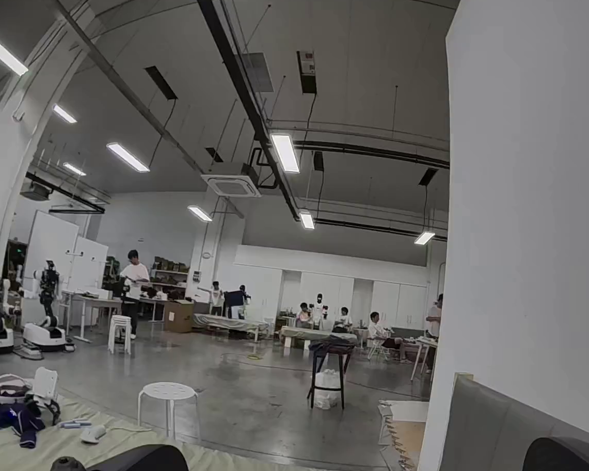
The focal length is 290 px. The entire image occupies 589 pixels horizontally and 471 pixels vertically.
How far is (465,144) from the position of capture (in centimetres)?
125.5

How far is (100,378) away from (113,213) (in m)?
9.336

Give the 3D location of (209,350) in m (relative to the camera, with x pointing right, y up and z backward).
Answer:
(-1.768, -2.187, -5.469)

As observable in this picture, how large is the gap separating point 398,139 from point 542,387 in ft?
23.194

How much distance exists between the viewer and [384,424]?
2.261 metres

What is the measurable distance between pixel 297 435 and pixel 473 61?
9.290 feet

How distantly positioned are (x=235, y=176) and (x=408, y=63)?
12.731ft

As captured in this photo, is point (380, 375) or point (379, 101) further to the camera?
point (379, 101)

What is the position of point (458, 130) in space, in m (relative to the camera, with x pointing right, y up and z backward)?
(0.851, 0.620, -1.398)

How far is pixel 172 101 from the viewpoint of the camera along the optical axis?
22.016 ft

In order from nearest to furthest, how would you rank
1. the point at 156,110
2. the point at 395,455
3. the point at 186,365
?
the point at 395,455 → the point at 186,365 → the point at 156,110

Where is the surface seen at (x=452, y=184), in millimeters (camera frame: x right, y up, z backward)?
(813, 301, -1400)

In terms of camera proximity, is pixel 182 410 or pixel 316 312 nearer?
pixel 182 410

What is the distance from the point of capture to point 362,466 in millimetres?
1497

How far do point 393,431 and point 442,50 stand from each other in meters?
5.583

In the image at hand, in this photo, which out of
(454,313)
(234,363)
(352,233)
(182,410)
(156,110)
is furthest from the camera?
(352,233)

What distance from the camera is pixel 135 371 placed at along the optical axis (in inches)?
123.93

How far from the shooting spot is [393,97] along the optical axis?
18.194ft

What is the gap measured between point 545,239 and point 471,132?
33.30 inches

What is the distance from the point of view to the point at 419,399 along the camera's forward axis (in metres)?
3.169

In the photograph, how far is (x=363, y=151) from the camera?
4880 millimetres

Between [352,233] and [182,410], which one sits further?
[352,233]

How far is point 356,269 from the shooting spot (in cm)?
821.1
